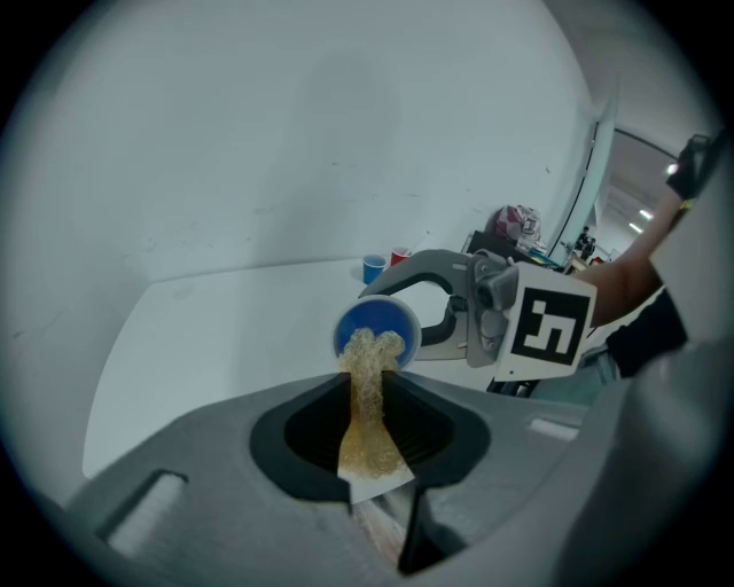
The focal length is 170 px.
Q1. How far into the scene is the point at (240, 259), counting from the camera?
A) 19.3 inches
B) 10.7 inches
A1. A

Q2. Checking: how far is the point at (220, 244) from my camera right now?
A) 17.1 inches
B) 34.9 inches
A2. A

Q3. From the camera, how far is the point at (358, 404)?
A) 2.6 inches
B) 3.9 inches
A3. B

Q4. Tell which is farther away: the point at (212, 306) or the point at (372, 181).
A) the point at (372, 181)
B) the point at (212, 306)
A4. A

Q5. Estimate, in the real 3D scene, the distance from the point at (212, 306) to the point at (403, 163).
A) 19.7 inches
B) 10.0 inches
C) 27.6 inches
D) 14.0 inches
A5. C

Q6. What's the camera's distance to the point at (476, 182)?
A) 23.7 inches
B) 16.0 inches
A6. A

Q7. Please report the distance between the lens and the point at (403, 163).
A) 32.4 inches
B) 18.7 inches
C) 10.7 inches
A7. B

